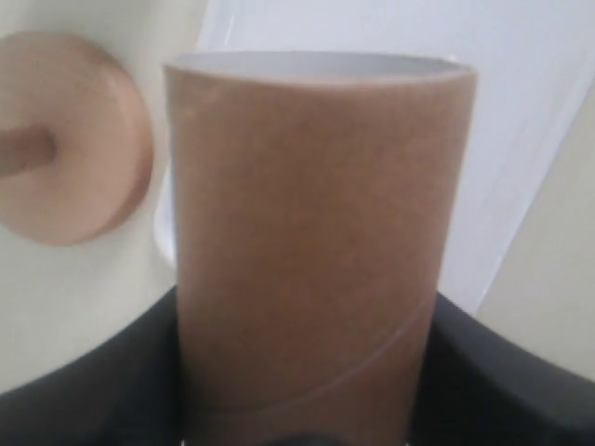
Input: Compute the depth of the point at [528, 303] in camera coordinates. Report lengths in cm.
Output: 25.3 cm or so.
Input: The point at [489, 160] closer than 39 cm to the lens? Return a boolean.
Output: true
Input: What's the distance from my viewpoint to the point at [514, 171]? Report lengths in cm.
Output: That's 23.8 cm.
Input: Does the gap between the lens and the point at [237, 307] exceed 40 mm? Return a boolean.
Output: true
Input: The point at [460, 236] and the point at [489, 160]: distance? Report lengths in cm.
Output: approx 4.4 cm
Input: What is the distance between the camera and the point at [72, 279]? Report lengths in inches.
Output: I'd say 12.6 in.
